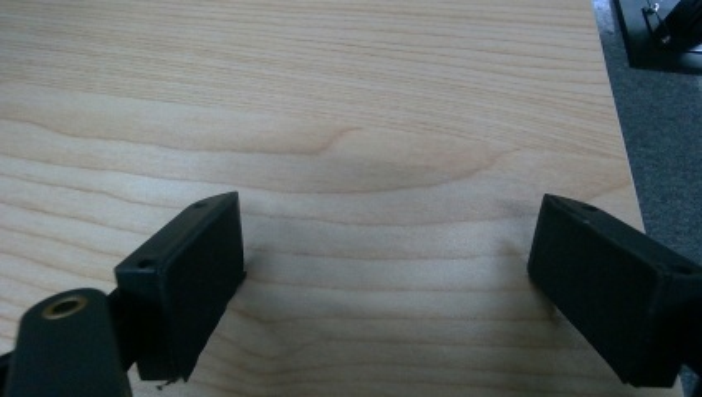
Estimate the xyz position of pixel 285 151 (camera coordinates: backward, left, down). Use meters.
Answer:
(-0.119, 0.021, -0.015)

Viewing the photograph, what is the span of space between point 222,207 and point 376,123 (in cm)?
6.4

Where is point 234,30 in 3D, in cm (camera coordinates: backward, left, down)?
(-14.8, 4.8, -6.9)

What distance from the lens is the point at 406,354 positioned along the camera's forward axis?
9.0 centimetres

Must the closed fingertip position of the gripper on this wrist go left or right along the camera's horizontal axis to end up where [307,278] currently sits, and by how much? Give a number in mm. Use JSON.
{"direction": "left", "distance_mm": 21}

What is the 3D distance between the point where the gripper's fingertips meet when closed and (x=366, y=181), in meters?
0.01

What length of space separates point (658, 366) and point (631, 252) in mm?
20

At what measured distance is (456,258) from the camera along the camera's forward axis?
102 mm

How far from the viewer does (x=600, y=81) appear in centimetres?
13.3

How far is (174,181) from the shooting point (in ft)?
0.38

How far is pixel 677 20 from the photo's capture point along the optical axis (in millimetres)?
1060

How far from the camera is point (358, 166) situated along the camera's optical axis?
4.58 inches

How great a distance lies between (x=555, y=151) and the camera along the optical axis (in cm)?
11.9

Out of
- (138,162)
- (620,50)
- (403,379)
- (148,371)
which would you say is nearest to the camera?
(148,371)

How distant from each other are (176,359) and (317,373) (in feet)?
0.12

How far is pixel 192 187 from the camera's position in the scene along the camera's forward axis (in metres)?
0.11

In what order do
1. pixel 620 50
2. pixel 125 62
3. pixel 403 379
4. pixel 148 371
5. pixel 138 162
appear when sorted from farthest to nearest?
pixel 620 50 > pixel 125 62 > pixel 138 162 > pixel 403 379 > pixel 148 371

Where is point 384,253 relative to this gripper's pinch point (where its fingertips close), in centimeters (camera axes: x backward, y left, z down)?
(1.0, -0.1, 0.9)

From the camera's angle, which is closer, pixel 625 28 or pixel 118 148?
pixel 118 148

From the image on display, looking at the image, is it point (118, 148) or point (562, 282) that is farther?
point (118, 148)

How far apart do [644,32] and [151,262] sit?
141.3cm

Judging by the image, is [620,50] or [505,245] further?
[620,50]

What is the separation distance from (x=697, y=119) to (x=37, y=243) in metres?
1.25

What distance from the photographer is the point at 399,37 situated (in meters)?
0.14

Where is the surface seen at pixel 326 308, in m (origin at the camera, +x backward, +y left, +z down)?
(-0.096, 0.006, 0.029)

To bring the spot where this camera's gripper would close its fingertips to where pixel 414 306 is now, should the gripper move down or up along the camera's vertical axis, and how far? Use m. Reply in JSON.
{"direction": "down", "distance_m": 0.022}

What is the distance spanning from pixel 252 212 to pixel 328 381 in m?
0.05
